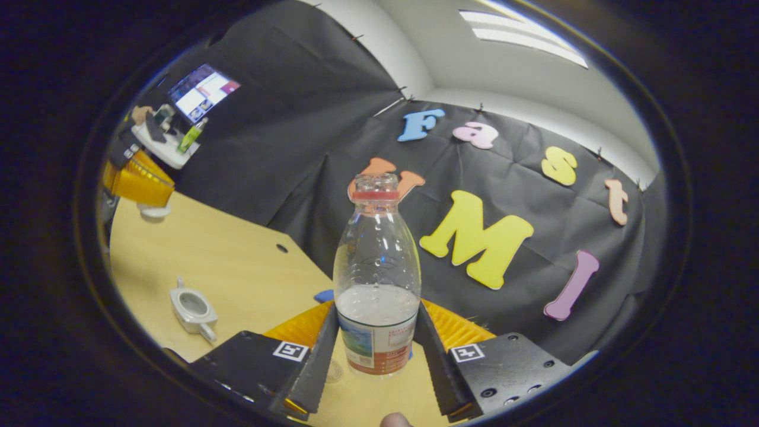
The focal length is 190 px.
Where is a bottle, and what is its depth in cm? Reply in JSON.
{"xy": [375, 273], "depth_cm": 10.6}
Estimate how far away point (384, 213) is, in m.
0.12
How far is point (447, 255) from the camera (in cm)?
62.7
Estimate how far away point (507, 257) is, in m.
0.53
